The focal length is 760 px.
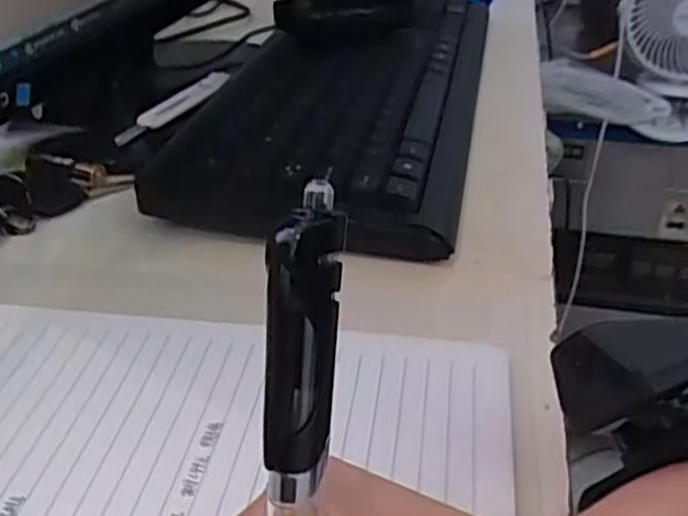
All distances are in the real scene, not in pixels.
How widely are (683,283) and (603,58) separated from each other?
0.353 m

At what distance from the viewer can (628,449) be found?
0.234 meters

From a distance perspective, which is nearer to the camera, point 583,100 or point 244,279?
point 244,279

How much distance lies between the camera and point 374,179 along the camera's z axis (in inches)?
15.34

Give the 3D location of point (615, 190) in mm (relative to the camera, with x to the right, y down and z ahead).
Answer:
(366, -92, 1030)

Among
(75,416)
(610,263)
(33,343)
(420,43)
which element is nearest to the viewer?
(75,416)

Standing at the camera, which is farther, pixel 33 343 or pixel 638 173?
pixel 638 173

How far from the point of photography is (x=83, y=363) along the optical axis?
29.8cm

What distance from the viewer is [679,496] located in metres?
0.214

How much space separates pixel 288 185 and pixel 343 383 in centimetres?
12.0

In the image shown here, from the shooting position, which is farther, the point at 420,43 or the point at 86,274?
the point at 420,43

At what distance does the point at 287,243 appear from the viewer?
5.50 inches

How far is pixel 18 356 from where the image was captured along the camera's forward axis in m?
0.303

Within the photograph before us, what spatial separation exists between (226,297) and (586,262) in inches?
34.50

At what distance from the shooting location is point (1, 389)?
28.8 cm

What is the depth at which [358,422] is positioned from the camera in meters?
0.292

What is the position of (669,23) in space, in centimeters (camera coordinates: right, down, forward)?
(35.6, -25.6, 83.3)

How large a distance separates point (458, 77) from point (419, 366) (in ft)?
1.032

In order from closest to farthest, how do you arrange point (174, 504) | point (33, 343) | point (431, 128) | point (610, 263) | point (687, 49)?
point (174, 504) < point (33, 343) < point (431, 128) < point (687, 49) < point (610, 263)

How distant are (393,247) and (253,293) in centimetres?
7.6

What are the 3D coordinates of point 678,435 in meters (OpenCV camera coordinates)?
(0.097, 0.052, 0.222)

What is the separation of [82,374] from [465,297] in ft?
0.563

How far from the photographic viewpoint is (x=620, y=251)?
109.9cm
